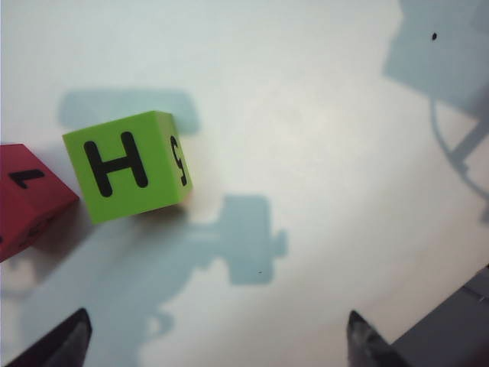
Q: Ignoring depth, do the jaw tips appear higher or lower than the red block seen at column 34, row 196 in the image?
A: lower
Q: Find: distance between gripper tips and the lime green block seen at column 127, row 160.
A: 11.8 cm
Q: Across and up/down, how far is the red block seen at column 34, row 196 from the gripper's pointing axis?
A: left: 11.5 cm, down: 2.3 cm
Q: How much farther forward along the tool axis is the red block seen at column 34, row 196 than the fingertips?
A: 10.4 cm
